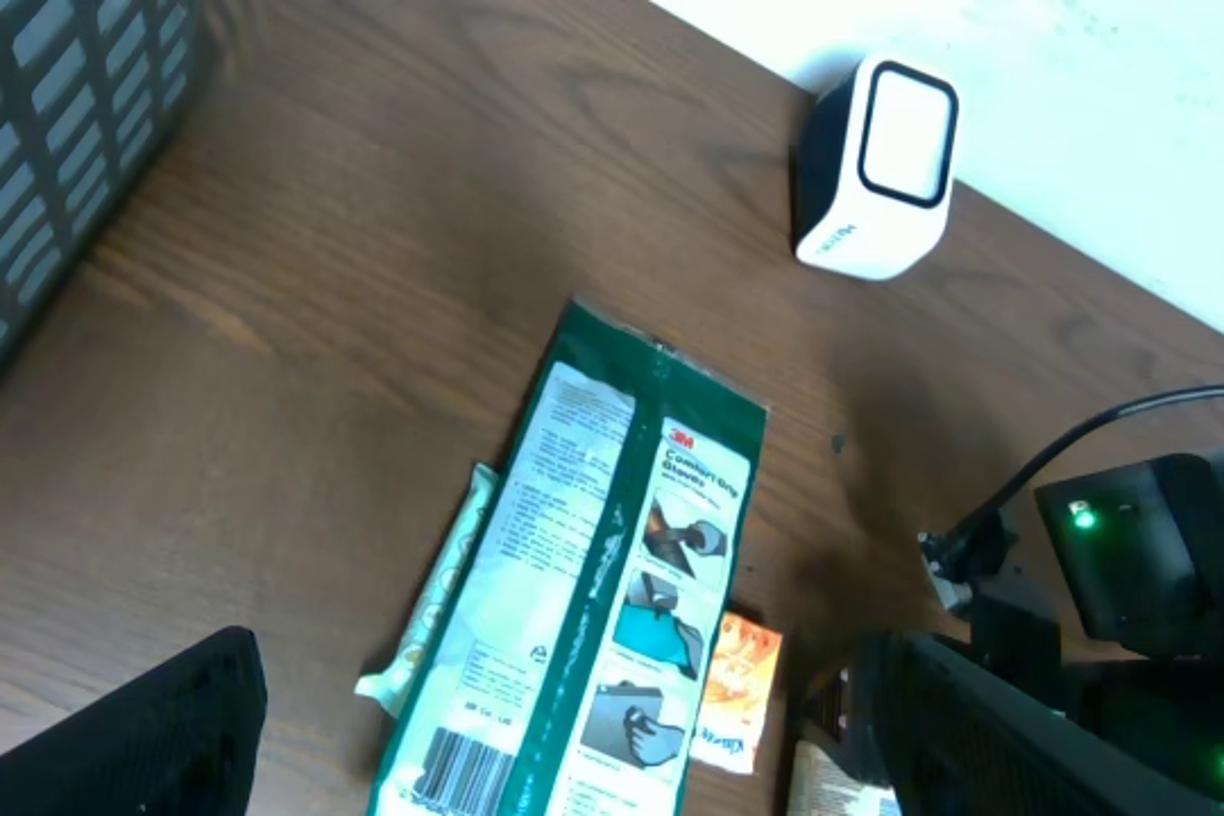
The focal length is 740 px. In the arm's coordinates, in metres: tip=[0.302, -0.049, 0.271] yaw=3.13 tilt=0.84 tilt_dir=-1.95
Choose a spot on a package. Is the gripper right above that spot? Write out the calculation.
Package: at (545, 726)
Going straight down, the gripper lands at: (335, 647)
Error right in the picture ~ 0.088 m
Error up in the picture ~ -0.033 m
Picture right, in the arm's axes = (cos(yaw), sin(yaw)) = (cos(3.13), sin(3.13)) = (-1.000, 0.012)
Picture up, in the arm's axes = (-sin(yaw), cos(yaw)) = (-0.012, -1.000)
Move = error right * picture right + error up * picture up = 0.088 * (-1.000, 0.012) + (-0.033) * (-0.012, -1.000) = (-0.088, 0.034) m
Goal = tip + move = (0.302, -0.049) + (-0.088, 0.034) = (0.214, -0.015) m
Length of the move = sqrt((-0.088)**2 + 0.034**2) = 0.094 m
Lined up (within 0.02 m)? 0.094 >= 0.02, so no
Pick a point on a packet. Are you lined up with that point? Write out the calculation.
Packet: at (384, 687)
Going straight down, the gripper lands at: (335, 647)
Error right in the picture ~ 0.023 m
Error up in the picture ~ -0.018 m
Picture right, in the arm's axes = (cos(yaw), sin(yaw)) = (cos(3.13), sin(3.13)) = (-1.000, 0.012)
Picture up, in the arm's axes = (-sin(yaw), cos(yaw)) = (-0.012, -1.000)
Move = error right * picture right + error up * picture up = 0.023 * (-1.000, 0.012) + (-0.018) * (-0.012, -1.000) = (-0.023, 0.018) m
Goal = tip + move = (0.302, -0.049) + (-0.023, 0.018) = (0.279, -0.031) m
Length of the move = sqrt((-0.023)**2 + 0.018**2) = 0.029 m
Lined up (within 0.02 m)? 0.029 >= 0.02, so no
